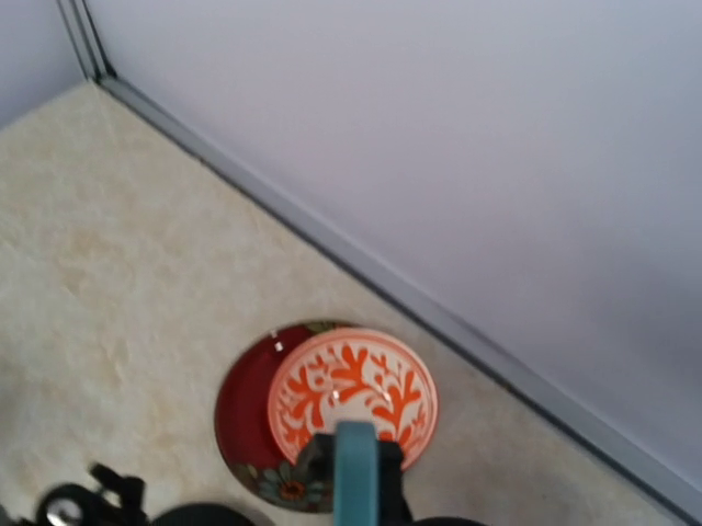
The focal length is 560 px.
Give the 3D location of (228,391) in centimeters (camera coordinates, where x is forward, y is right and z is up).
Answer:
(42.8, -9.2, -10.1)

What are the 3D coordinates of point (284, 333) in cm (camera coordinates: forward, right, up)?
(45.9, -5.1, -5.8)

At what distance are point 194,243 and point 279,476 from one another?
257mm

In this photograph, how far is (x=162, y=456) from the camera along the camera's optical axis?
414 millimetres

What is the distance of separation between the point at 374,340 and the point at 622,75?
241mm

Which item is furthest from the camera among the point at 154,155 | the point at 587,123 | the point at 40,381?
the point at 154,155

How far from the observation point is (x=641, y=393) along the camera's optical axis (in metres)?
0.38

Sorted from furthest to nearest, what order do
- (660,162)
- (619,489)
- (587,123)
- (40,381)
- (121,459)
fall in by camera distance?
(40,381), (121,459), (619,489), (587,123), (660,162)

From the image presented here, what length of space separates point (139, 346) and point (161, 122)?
0.34 metres

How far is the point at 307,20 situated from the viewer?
1.320ft

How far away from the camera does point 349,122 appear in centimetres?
44.3

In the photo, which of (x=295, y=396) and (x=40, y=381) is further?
(x=40, y=381)

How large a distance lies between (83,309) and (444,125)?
0.37m

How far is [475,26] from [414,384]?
24.0 cm

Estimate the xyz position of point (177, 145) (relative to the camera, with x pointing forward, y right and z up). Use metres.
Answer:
(0.655, -0.204, 0.143)

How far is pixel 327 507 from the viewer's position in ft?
1.22

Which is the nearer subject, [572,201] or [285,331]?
[572,201]

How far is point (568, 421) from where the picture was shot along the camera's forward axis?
0.43m

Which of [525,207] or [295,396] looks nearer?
[525,207]

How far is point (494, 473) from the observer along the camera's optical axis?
1.306 ft

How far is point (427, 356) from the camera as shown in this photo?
0.47 metres

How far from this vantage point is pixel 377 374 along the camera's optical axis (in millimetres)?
414

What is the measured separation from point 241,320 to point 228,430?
0.366 feet
